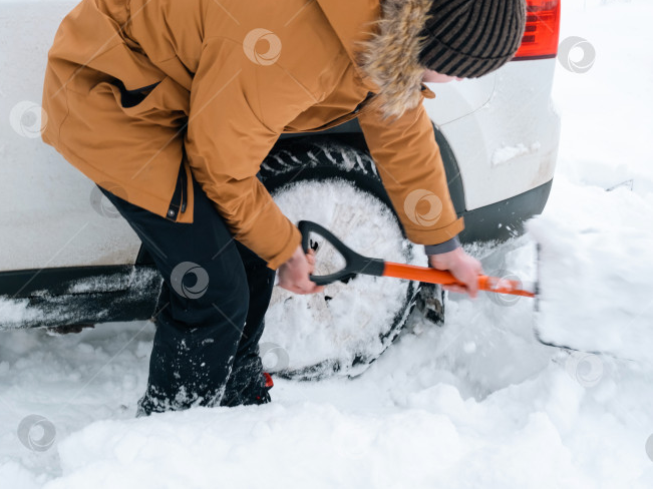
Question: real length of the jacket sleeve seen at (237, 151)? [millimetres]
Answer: 504 mm

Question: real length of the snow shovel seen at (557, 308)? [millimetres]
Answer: 940 mm

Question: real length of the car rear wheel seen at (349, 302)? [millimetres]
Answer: 706 mm

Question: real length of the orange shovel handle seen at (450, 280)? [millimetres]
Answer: 399 mm

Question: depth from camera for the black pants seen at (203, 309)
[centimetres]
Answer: 204.9 cm

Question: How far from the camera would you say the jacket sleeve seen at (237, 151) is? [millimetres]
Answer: 1773 mm

